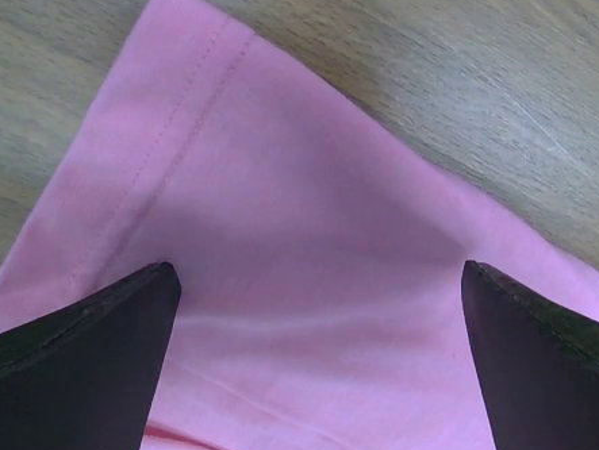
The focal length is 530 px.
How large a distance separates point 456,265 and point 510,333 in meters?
0.051

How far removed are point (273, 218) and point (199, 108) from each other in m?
0.036

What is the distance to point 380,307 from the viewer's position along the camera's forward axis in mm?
162

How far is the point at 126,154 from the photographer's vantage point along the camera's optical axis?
14.2 cm

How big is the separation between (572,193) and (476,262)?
4.1cm

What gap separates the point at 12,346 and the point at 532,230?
0.452ft

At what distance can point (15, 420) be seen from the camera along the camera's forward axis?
0.080m

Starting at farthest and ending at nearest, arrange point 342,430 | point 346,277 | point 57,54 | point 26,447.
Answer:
point 342,430 → point 346,277 → point 57,54 → point 26,447

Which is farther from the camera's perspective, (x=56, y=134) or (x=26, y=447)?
(x=56, y=134)

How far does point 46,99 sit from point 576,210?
0.154 m

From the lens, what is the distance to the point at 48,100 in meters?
0.138

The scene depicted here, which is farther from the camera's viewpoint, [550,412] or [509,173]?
[509,173]

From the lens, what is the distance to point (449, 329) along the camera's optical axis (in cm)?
16.6

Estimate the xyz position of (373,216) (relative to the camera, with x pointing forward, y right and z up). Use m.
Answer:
(0.150, 0.021, 0.002)

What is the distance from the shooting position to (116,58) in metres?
0.135

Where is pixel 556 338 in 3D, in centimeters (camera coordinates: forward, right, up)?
(8.6, 4.3, -1.9)

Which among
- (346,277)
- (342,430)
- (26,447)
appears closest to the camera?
(26,447)

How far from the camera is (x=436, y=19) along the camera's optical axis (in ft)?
0.446

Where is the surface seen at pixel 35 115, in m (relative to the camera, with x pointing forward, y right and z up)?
(0.139, -0.067, 0.028)

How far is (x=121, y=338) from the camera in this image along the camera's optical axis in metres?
0.115

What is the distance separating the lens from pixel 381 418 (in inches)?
7.04

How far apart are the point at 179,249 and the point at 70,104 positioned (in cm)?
4.7
